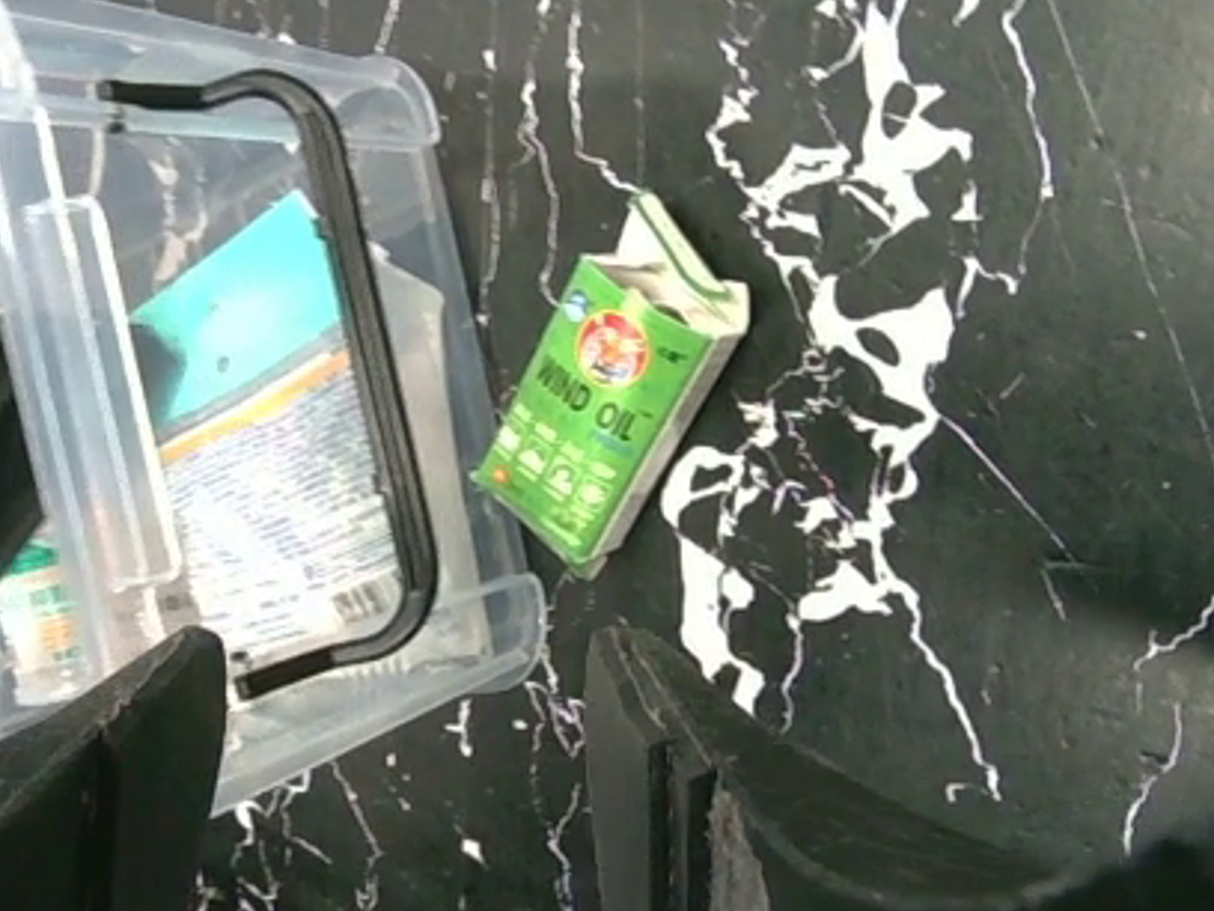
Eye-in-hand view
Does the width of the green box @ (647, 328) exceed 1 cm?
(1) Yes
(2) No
1
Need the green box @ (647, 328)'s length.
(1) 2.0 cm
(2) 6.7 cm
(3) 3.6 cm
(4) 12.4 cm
2
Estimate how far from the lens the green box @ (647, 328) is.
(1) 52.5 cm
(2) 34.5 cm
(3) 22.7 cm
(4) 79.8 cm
3
